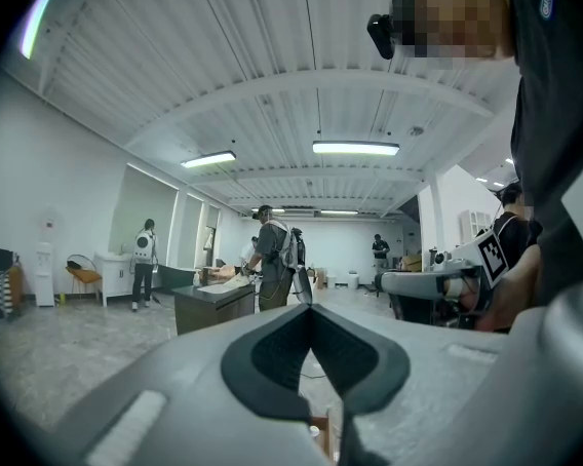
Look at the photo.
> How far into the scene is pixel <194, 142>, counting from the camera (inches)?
90.1in.
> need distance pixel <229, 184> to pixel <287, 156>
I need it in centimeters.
215.6cm.
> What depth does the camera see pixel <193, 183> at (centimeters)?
361.8cm.
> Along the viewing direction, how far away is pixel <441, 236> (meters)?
1.885m.
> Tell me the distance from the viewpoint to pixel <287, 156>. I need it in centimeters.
271.1cm.
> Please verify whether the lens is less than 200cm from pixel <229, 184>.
No.
